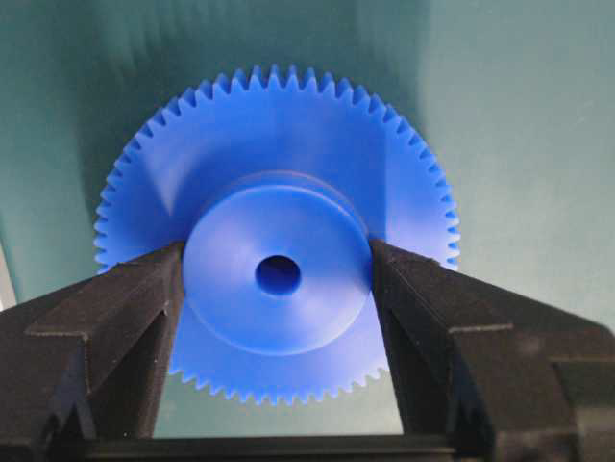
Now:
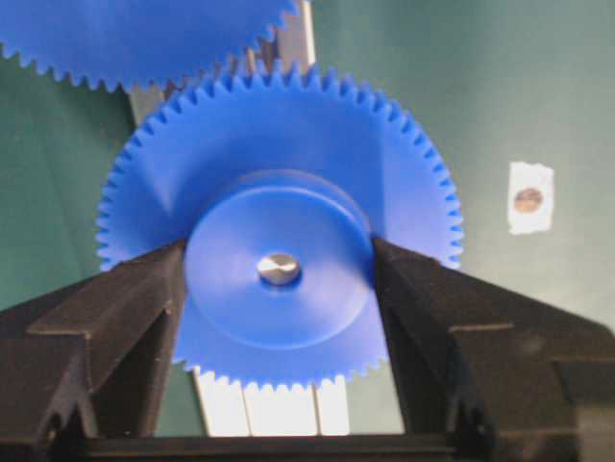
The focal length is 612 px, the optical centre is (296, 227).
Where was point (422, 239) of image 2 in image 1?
moved
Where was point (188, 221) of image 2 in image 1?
moved
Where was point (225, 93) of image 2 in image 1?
moved
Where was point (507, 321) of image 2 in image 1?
on the gripper
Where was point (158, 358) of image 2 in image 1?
on the gripper
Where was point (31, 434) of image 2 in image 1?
on the gripper
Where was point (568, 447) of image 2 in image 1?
on the gripper
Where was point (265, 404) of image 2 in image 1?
out of view
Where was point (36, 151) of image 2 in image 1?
out of view
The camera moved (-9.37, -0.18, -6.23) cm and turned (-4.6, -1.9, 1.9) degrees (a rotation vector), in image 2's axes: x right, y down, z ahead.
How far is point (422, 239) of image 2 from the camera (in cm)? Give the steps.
Match in image 1: it moved, so can't triangulate
Depth ≈ 14.7 cm
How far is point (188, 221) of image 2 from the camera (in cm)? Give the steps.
Match in image 1: it moved, so can't triangulate
Depth ≈ 14.6 cm
